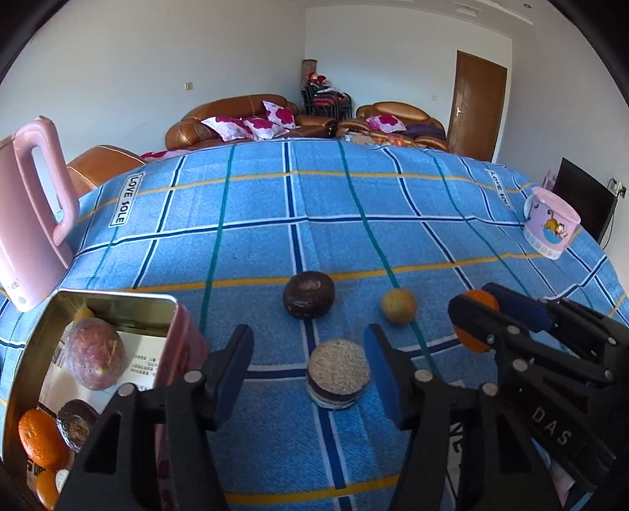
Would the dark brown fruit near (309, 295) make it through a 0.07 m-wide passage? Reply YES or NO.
YES
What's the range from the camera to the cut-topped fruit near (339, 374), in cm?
The cut-topped fruit near (339, 374) sits about 11.1 cm away.
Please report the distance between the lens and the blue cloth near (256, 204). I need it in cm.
26.0 cm, roughly.
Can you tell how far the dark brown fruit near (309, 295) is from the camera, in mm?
The depth is 159 mm.
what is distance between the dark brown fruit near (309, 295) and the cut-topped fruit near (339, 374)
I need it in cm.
Somewhere around 6.2 cm.
